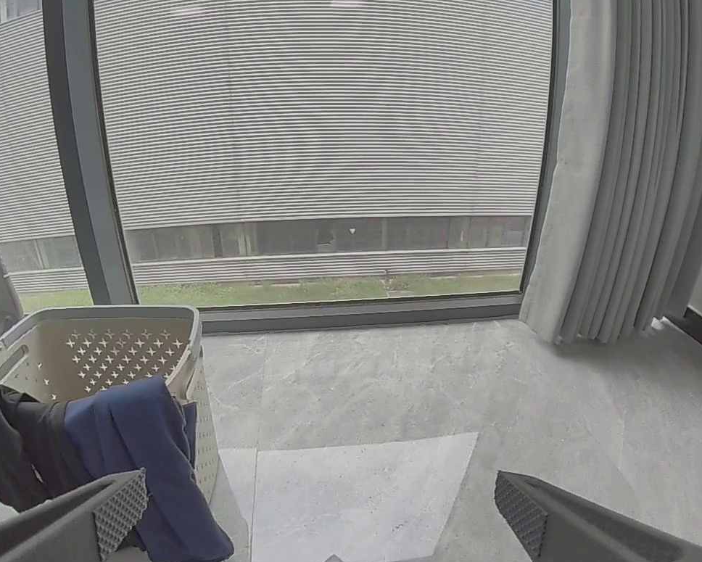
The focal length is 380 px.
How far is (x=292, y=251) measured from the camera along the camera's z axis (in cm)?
120.3

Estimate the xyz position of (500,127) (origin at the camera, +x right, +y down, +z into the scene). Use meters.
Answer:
(0.489, -0.492, 1.141)

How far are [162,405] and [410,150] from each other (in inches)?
39.20

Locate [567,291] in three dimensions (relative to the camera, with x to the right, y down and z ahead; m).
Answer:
(0.644, 0.029, 1.052)

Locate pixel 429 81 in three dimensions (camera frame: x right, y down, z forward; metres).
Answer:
(0.243, -0.592, 1.049)

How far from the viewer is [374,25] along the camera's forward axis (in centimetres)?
95.5

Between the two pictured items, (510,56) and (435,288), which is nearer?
(510,56)

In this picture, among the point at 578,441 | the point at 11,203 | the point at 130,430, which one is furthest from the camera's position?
the point at 11,203

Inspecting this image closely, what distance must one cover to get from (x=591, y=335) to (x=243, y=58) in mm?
1350

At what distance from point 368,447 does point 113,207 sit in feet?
3.29

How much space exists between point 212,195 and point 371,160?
19.42 inches

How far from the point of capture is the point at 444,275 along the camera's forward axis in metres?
1.33

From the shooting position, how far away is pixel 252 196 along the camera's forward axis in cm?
110.5

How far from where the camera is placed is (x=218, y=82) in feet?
3.12

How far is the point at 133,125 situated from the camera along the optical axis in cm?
95.0

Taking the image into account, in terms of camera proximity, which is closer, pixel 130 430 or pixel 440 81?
pixel 130 430

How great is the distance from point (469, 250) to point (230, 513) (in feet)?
3.56

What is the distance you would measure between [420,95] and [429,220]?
0.40 m

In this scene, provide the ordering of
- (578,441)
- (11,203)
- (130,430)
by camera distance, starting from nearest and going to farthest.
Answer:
(130,430)
(578,441)
(11,203)

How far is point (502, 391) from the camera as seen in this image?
96.3cm

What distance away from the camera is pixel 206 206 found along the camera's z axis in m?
1.09

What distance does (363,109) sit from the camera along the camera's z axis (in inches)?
41.49
